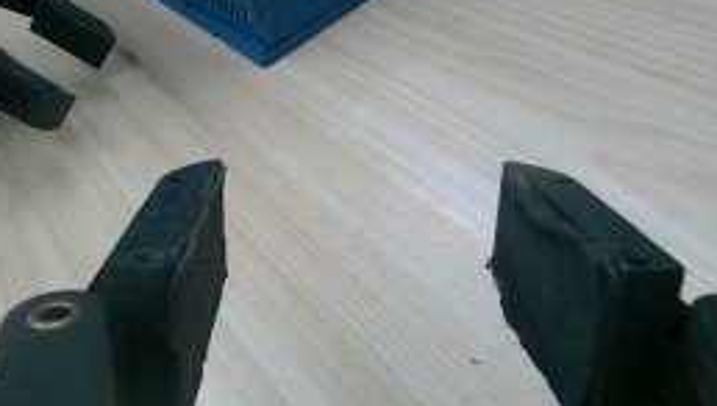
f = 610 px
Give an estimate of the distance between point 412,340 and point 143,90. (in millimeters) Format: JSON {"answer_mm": 196}
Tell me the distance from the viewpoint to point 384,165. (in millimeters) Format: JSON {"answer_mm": 236}
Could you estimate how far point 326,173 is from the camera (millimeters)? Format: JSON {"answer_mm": 238}
